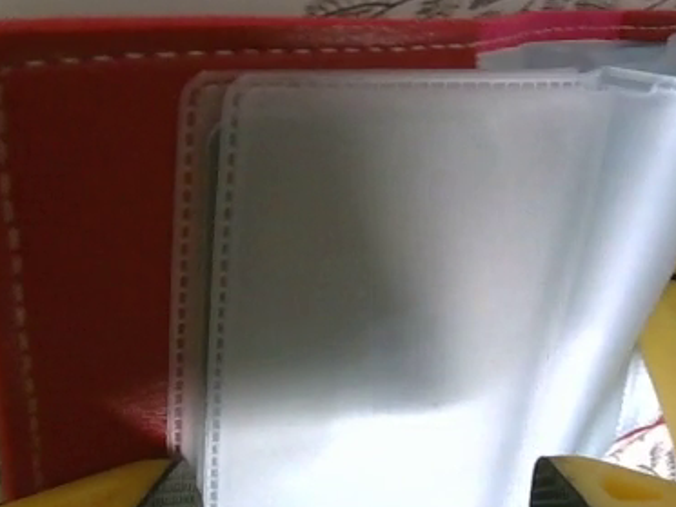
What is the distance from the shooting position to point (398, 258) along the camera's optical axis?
0.097m

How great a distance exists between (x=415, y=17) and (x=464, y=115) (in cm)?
1.5

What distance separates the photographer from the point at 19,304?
7.5 centimetres

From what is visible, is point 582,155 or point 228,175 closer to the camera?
point 228,175

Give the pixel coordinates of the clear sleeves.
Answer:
(398,320)

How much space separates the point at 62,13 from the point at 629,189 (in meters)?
0.096

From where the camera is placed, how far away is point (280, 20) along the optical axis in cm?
8.0

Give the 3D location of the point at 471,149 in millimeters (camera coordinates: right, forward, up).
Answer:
(18, 96, 14)

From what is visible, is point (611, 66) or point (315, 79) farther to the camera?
point (611, 66)

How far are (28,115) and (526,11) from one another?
71mm

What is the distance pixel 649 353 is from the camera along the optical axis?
5.68 inches

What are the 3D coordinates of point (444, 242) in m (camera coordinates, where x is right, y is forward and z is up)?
(0.015, 0.100, 0.002)

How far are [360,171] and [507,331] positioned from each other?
0.150ft

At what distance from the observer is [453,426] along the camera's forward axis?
0.398 ft

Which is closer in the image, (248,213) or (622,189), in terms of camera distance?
(248,213)

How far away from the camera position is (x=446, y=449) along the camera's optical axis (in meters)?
0.124

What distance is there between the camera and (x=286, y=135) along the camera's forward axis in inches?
3.16

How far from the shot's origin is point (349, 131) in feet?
0.278
